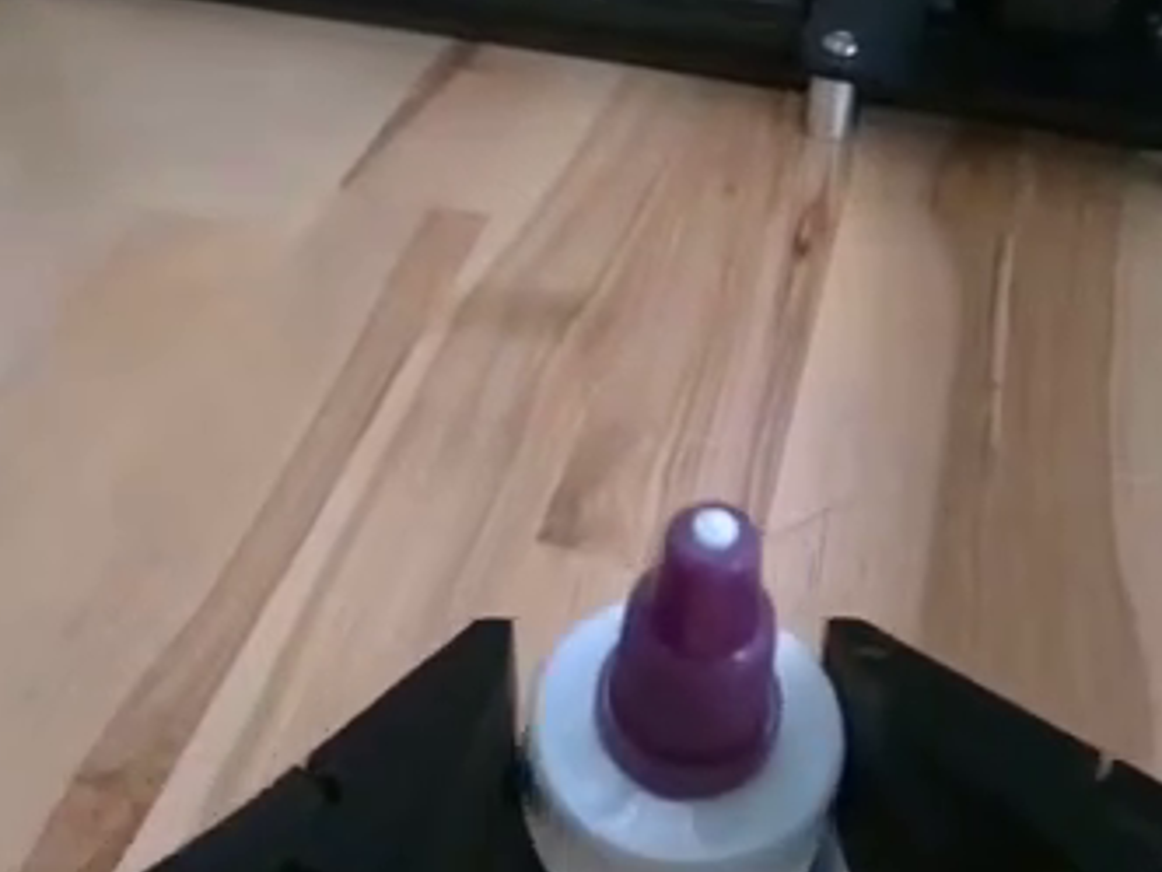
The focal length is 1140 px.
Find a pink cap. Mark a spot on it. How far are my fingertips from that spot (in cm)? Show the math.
Where the fingertips would meet: at (681, 661), depth ≈ 10.9 cm
Pink cap: at (687, 688), depth ≈ 8.4 cm
Forward = object depth - fingertip depth = 8.4 - 10.9 = -2.5 cm
Right of the fingertips ≈ -0.2 cm
Down from the fingertips ≈ -0.2 cm
Distance = sqrt(forward^2 + right^2 + down^2) = sqrt((-2.5)^2 + (-0.2)^2 + (-0.2)^2) = 2.5 cm
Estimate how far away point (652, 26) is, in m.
0.333
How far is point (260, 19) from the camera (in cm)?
36.3
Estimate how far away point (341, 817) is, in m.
0.067
